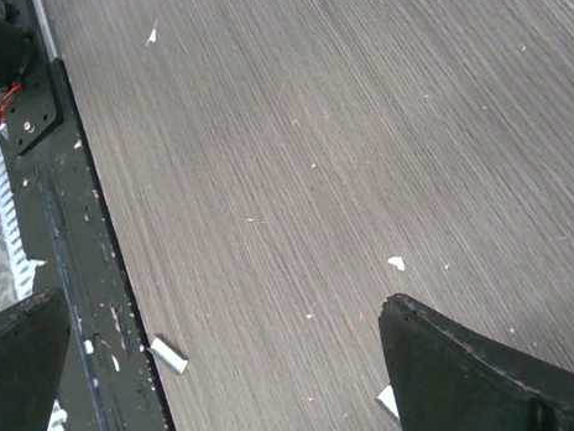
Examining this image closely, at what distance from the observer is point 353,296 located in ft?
1.048

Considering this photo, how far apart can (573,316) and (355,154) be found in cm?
14.5

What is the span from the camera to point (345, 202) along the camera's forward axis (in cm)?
33.3

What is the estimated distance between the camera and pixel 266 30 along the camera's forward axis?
15.15 inches

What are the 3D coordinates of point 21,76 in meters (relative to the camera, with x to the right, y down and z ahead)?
(-0.261, -0.137, 0.506)

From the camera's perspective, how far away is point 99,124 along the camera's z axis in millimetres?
459

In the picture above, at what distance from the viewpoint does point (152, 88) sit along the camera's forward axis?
0.433 m

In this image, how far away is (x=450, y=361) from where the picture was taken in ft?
0.343

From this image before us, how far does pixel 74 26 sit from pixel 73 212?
0.604 feet

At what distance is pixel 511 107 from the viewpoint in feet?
0.972

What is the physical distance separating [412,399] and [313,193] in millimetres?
226

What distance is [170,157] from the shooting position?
1.347 ft

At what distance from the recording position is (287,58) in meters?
0.372

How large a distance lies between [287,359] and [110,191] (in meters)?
0.212

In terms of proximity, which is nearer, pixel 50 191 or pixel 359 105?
pixel 359 105

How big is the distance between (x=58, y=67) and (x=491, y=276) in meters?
0.423

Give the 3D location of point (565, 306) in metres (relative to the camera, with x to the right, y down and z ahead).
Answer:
(0.133, 0.044, 0.267)

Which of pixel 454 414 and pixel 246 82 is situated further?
pixel 246 82

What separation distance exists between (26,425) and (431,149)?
0.847 ft

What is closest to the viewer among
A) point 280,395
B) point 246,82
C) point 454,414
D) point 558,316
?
point 454,414

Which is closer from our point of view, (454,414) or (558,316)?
(454,414)

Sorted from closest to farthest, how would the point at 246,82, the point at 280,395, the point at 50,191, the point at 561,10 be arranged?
1. the point at 561,10
2. the point at 280,395
3. the point at 246,82
4. the point at 50,191

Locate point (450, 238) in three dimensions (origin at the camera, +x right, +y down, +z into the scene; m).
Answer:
(0.088, 0.013, 0.299)
